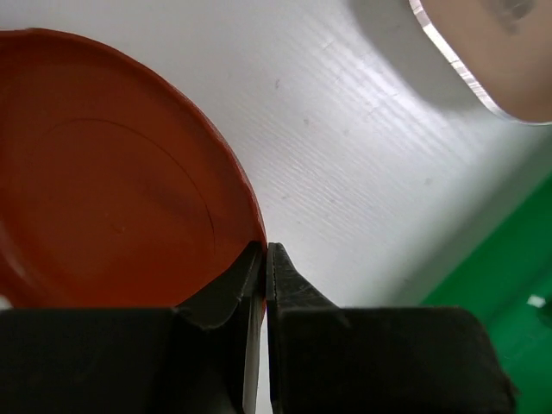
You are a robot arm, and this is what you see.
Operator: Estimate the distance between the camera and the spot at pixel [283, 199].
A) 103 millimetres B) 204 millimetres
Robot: B
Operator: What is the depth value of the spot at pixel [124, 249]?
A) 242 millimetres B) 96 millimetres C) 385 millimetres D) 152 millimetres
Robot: D
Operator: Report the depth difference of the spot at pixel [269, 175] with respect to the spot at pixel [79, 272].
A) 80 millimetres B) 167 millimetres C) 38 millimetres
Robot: C
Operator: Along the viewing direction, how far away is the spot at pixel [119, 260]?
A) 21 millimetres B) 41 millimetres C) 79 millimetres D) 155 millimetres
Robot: D
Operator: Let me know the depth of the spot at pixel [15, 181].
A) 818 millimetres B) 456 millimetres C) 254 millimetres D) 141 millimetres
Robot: D
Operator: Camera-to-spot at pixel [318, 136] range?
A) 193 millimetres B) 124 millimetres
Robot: A
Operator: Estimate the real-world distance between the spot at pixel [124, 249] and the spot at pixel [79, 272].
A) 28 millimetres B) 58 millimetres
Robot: A
